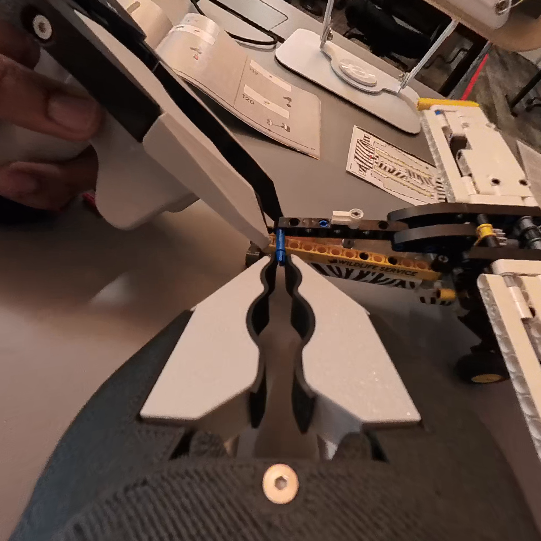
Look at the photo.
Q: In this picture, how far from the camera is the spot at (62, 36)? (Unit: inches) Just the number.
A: 3.7
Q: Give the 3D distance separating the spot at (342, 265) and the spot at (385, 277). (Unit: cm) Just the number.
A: 2.7
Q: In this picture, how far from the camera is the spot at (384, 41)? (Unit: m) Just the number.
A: 1.693
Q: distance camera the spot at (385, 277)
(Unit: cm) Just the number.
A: 16.6
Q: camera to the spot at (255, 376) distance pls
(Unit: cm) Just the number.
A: 7.3
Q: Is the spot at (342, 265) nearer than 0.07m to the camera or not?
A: no
